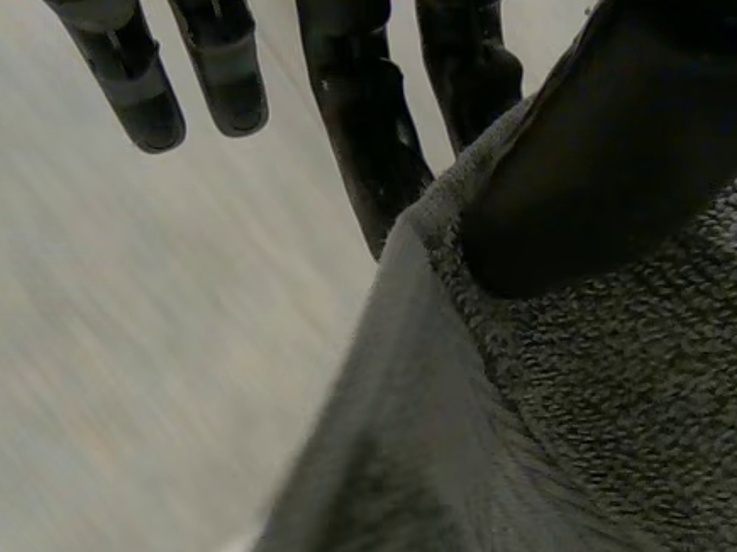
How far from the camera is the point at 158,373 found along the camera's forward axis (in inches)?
22.41

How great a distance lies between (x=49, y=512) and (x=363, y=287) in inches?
12.46

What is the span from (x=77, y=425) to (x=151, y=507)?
9.2 cm

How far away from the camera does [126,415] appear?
563mm

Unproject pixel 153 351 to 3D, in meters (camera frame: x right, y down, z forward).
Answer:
(-0.176, 0.063, 0.567)

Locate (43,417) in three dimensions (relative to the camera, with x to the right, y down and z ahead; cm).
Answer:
(-25.6, 11.3, 54.7)

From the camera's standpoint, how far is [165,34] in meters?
0.56

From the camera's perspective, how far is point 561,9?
0.66m

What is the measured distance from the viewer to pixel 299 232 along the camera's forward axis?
0.60 m

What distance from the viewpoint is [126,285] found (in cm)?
56.1

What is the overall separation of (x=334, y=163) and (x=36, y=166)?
23.3 cm

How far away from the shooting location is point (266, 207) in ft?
1.94

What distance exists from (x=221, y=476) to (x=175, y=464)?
0.04 meters

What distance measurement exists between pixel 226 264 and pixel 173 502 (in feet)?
0.68

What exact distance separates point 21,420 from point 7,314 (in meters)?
0.08

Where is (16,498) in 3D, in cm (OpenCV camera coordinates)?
(-27.8, 17.7, 54.4)

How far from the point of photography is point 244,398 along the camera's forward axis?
58.8 cm

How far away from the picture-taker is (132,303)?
56.3 centimetres
